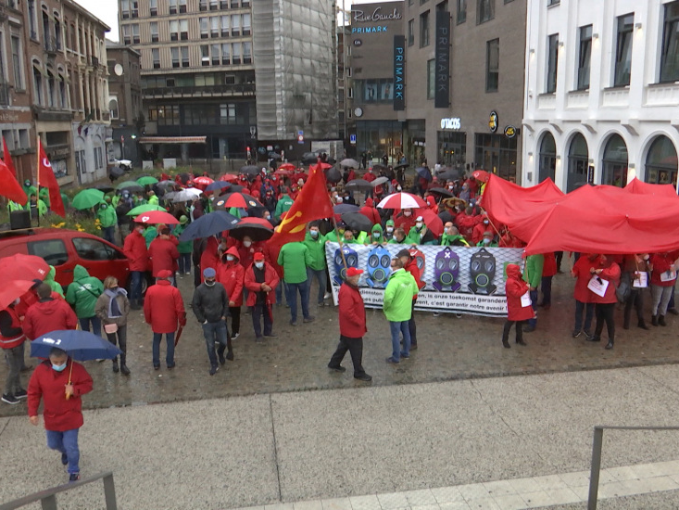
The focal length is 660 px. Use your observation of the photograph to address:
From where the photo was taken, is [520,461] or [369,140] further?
[369,140]

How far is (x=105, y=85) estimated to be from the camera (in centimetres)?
5215

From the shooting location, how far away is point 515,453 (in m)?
7.07

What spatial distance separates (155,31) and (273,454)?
7432 cm

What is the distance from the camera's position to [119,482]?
6.74 m

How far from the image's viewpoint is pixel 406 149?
57.1m

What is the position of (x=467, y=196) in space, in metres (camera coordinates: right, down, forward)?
(4.33, -1.99, 22.19)

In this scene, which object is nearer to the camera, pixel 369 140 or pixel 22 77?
pixel 22 77

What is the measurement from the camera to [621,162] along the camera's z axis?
68.3 ft

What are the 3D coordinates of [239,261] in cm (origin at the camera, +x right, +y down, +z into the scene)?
(-170, 10, 1124)

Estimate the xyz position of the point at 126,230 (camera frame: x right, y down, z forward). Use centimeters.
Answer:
(-695, -80, 2158)

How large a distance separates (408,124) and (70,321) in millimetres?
43949

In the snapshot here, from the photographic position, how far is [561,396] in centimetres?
851

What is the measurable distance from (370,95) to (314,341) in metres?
51.4

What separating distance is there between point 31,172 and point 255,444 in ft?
93.8

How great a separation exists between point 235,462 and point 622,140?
18073 millimetres

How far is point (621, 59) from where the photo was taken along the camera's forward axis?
68.1ft

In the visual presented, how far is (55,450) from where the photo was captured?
7.12 meters

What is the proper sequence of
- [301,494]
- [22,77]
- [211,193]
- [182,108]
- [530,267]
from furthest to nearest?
[182,108] → [22,77] → [211,193] → [530,267] → [301,494]

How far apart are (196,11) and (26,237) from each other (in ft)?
217

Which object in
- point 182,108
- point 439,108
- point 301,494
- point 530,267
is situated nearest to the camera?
point 301,494

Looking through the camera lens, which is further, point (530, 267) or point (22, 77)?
point (22, 77)

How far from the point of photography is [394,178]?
29.6 meters
